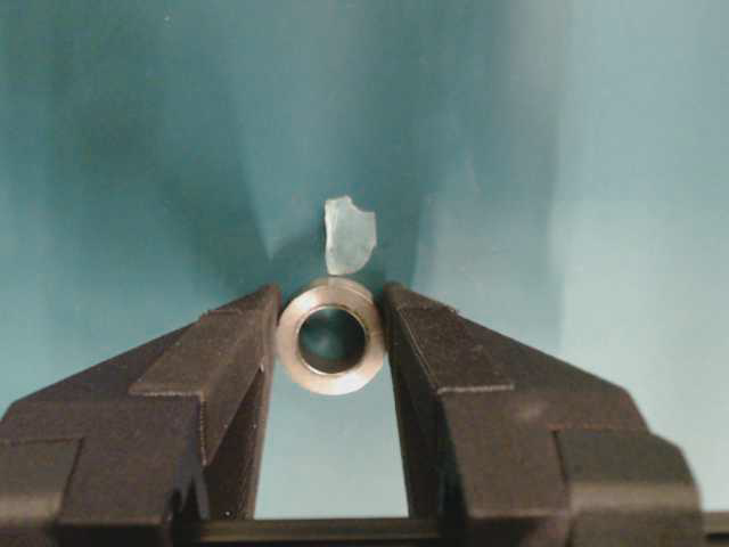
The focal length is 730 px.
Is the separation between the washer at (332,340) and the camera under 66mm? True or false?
False

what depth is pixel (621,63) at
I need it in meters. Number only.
0.14

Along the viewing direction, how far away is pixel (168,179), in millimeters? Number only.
143

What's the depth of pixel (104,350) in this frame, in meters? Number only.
0.15

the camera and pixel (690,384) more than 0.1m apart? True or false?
True

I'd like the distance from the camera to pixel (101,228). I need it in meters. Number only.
0.15

